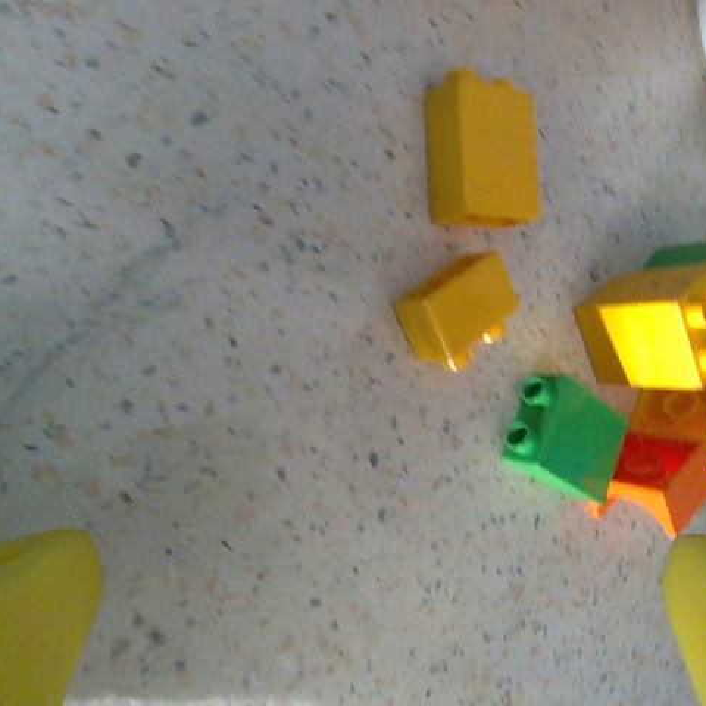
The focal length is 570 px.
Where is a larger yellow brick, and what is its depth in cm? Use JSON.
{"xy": [661, 330], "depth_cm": 18.3}
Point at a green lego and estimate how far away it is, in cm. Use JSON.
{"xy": [567, 434], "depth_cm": 18.1}
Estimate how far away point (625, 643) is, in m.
0.23
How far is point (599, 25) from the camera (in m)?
0.22
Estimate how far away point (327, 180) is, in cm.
15.1
